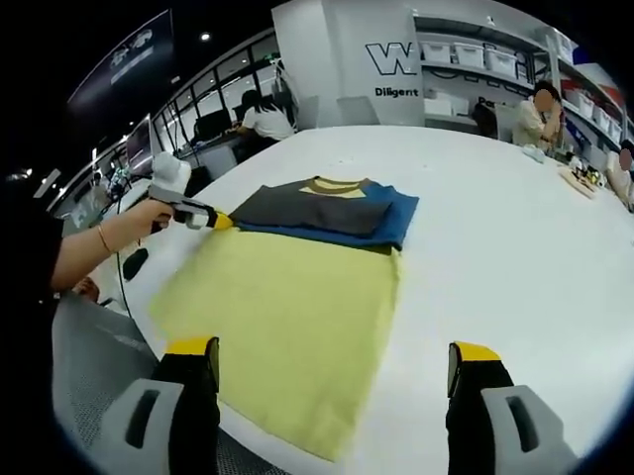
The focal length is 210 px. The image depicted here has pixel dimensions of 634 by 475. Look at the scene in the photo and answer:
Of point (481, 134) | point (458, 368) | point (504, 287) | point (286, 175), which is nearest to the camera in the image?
point (458, 368)

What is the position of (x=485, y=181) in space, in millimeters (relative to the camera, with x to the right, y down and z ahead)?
(368, -156, 371)

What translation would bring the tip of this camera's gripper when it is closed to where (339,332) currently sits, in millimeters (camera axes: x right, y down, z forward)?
(-1, 28, 68)

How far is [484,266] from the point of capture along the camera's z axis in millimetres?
214

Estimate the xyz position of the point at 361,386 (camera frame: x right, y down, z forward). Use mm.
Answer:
(28, 120, 151)

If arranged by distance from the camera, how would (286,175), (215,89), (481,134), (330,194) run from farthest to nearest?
(215,89) > (481,134) > (286,175) > (330,194)

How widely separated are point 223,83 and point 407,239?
4.643 meters

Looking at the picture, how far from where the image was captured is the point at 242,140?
1.769m

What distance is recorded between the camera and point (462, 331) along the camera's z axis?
0.166 m

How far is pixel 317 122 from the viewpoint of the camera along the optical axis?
164.8cm

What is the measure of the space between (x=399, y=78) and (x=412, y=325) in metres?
2.718

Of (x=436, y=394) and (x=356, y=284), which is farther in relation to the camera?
(x=356, y=284)

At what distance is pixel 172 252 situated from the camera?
14.44 inches

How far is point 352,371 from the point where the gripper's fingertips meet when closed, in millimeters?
67

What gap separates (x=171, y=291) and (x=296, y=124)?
238.5cm

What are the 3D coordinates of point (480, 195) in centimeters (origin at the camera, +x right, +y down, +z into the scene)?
(30.8, -10.7, 33.2)

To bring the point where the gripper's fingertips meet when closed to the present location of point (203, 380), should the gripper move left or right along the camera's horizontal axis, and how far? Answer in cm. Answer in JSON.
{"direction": "left", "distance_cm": 6.3}

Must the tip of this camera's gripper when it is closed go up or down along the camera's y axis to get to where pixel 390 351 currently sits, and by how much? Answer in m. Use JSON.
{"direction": "down", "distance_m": 0.041}

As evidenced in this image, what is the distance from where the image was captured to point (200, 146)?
210.4 cm

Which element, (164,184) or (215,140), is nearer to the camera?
(164,184)

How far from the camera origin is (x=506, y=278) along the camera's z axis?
0.192m

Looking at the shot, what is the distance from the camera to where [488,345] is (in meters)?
0.144

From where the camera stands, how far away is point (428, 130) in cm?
78.3

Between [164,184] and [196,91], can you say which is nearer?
[164,184]

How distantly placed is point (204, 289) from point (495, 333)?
378mm

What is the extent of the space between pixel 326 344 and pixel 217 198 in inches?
20.65

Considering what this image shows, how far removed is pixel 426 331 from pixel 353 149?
600 millimetres
